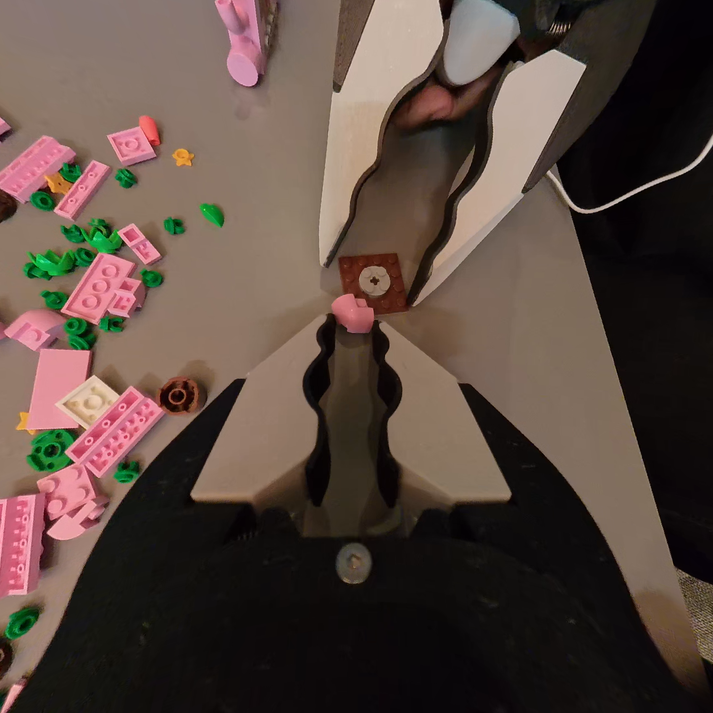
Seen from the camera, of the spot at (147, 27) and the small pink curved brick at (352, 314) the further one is the spot at (147, 27).
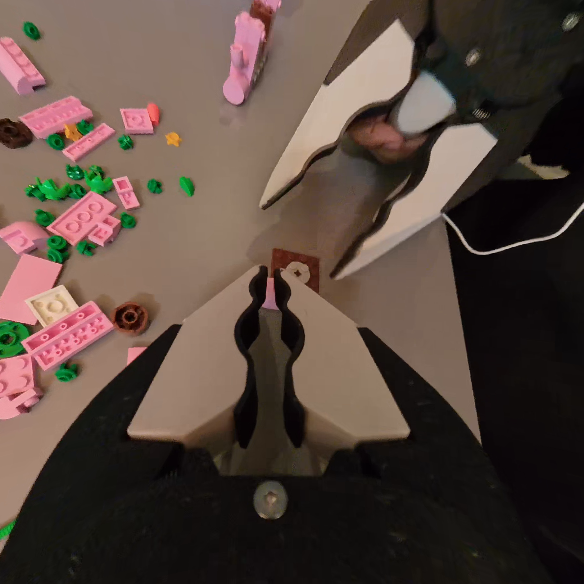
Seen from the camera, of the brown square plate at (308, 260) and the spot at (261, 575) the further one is the brown square plate at (308, 260).
